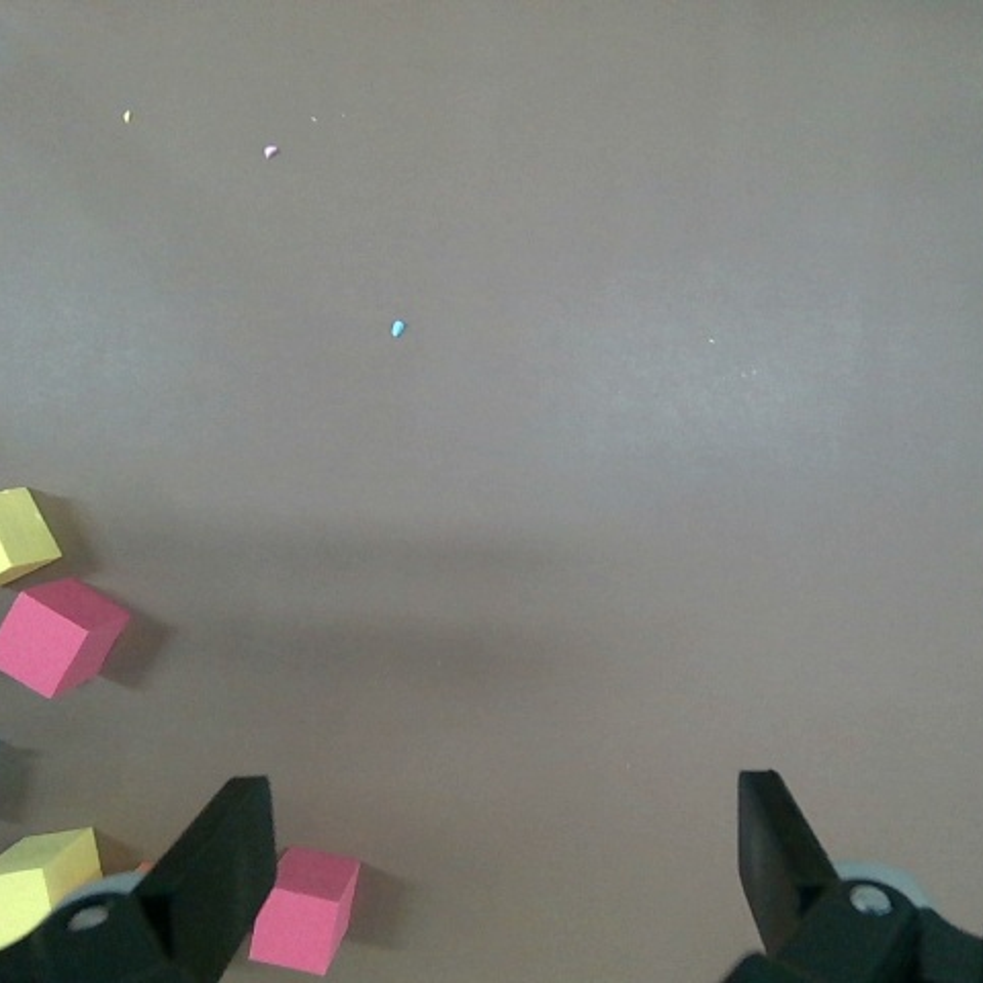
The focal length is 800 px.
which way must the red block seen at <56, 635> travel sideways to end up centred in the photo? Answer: right
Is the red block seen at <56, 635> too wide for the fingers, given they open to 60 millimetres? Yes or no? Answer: yes
